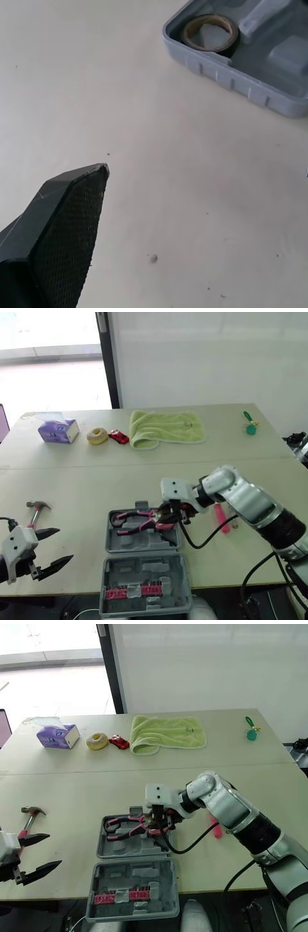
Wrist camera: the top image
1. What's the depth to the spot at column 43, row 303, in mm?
Roughly 64mm from the viewpoint.
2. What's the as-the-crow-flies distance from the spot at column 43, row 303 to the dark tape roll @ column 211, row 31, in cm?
Close to 20.3cm.
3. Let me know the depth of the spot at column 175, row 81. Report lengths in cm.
Close to 20.4cm.
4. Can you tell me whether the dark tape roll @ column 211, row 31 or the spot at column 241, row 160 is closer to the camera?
The spot at column 241, row 160.
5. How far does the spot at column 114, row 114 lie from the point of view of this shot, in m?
0.196m or so.
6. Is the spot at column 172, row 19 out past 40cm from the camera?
no
